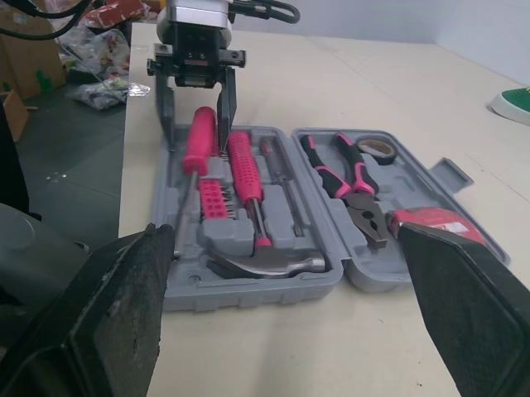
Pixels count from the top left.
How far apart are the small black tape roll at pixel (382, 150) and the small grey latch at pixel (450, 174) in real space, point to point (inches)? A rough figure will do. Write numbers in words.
Three inches.

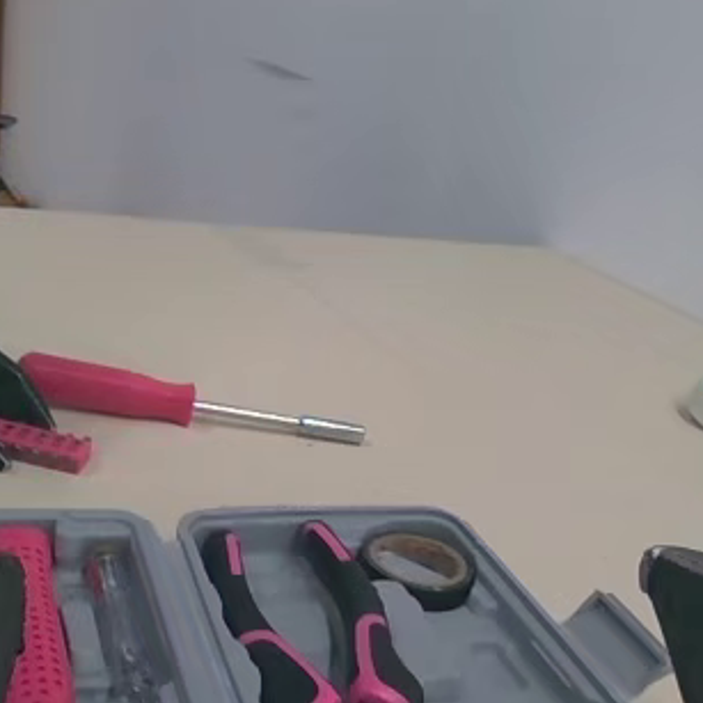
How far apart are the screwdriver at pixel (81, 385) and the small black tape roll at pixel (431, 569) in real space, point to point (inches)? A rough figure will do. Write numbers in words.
Seven inches.

